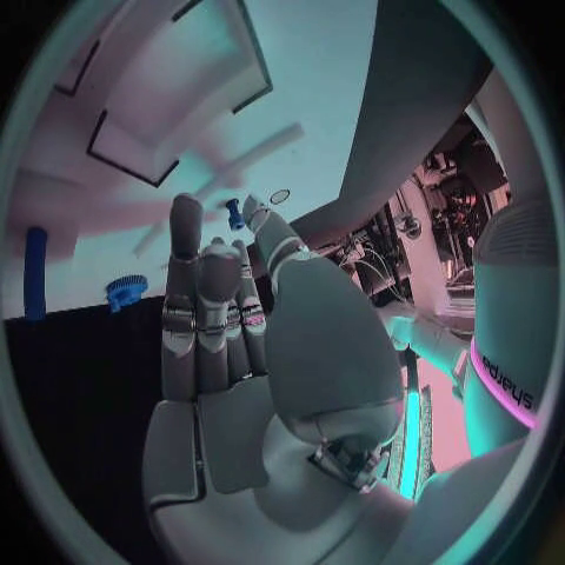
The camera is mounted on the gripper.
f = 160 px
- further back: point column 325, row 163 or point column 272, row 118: point column 325, row 163
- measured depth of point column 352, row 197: 257 mm
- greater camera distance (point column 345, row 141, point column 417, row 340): point column 417, row 340
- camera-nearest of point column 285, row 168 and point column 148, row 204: point column 148, row 204
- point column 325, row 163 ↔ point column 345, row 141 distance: 27 mm
